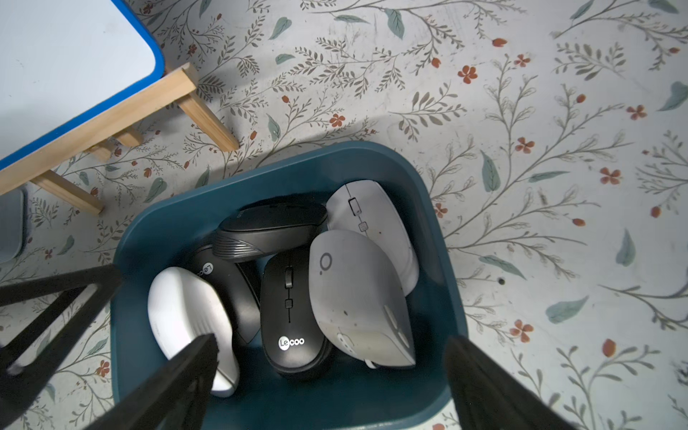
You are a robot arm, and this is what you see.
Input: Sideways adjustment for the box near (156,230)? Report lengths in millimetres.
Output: Left: 153 mm
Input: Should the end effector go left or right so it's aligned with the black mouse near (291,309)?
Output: Left
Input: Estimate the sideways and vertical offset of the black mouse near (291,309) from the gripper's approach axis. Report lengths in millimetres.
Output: Left: 34 mm and down: 54 mm
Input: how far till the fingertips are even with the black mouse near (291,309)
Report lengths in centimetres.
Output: Around 6.8 cm
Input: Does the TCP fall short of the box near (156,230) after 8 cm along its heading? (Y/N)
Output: Y
